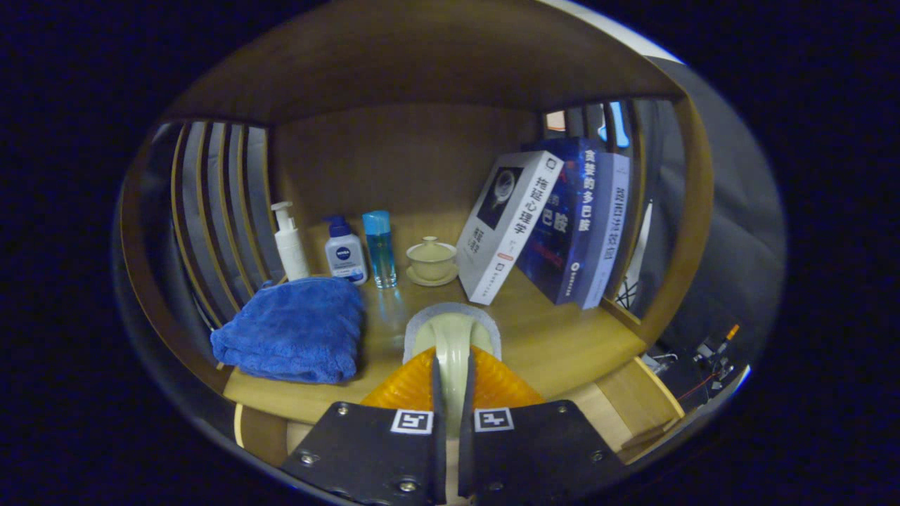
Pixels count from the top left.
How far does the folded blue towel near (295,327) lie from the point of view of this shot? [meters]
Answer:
0.182 m
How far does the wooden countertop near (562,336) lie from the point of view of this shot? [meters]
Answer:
0.251 m
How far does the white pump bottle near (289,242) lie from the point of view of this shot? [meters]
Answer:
0.301 m
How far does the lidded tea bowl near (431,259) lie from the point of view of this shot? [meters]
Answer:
0.345 m
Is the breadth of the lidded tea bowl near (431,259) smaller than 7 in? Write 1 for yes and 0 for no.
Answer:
1
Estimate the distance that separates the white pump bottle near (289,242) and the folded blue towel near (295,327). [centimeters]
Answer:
19.5 cm
